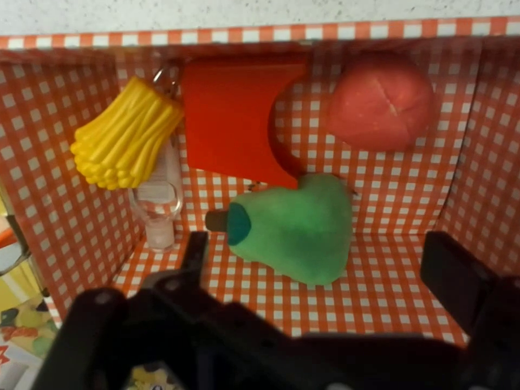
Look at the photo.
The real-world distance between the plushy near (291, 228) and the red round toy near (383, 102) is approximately 8 cm.
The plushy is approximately 8 cm in width.
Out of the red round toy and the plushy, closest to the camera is the red round toy.
